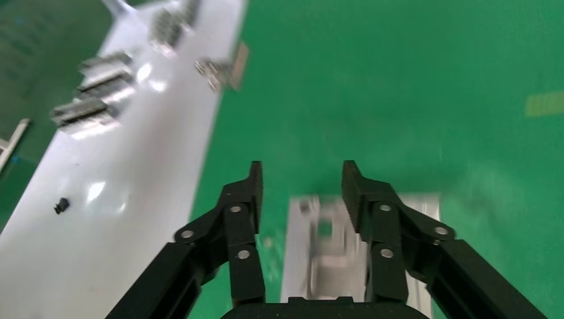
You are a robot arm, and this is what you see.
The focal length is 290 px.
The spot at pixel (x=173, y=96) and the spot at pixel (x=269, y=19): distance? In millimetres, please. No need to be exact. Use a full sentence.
The distance of the spot at pixel (x=173, y=96) from the spot at pixel (x=269, y=19) is about 248 millimeters.

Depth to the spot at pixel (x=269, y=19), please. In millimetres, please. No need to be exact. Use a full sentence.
The distance from the camera to the spot at pixel (x=269, y=19) is 390 millimeters.

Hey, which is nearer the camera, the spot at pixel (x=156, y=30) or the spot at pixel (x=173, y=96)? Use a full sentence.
Of the spot at pixel (x=173, y=96) and the spot at pixel (x=156, y=30), the one nearer the lens is the spot at pixel (x=173, y=96).

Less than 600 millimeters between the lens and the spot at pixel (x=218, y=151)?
Yep

